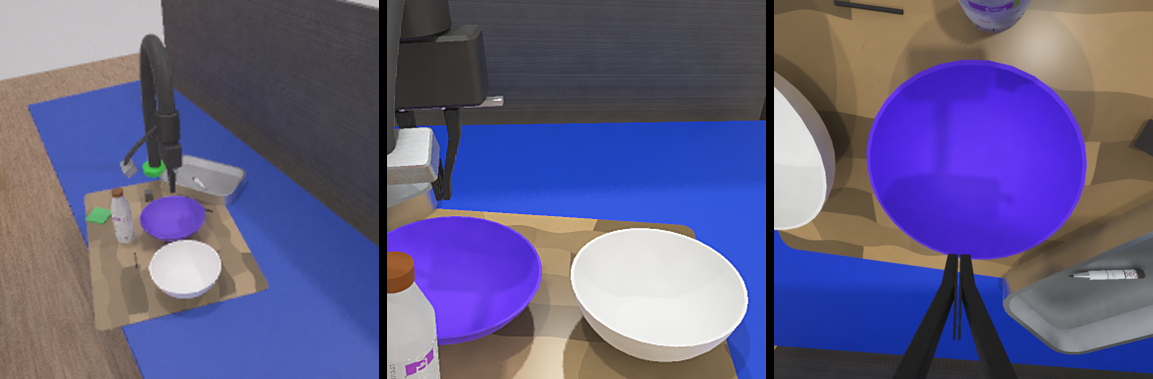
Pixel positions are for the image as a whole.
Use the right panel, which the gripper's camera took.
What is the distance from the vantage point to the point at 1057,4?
0.16 m

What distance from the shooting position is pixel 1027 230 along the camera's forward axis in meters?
0.23

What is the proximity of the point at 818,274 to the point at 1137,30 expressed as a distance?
513 millimetres

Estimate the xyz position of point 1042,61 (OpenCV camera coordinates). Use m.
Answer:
(0.066, -0.106, 0.180)

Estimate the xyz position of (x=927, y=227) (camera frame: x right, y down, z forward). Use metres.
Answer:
(-0.041, 0.042, 0.244)

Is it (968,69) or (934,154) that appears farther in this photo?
(934,154)

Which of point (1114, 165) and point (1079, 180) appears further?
point (1114, 165)

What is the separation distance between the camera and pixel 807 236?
0.33 metres

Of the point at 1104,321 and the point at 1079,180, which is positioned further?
the point at 1104,321

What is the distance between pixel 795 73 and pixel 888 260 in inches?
10.02

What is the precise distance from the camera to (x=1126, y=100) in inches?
7.33

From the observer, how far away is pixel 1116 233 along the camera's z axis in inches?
9.06

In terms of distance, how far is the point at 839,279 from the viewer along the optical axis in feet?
1.23

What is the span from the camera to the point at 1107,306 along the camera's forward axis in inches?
12.40

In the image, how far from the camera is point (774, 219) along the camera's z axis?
0.776 ft

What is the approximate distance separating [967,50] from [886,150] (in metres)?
0.11

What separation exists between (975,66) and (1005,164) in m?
0.10
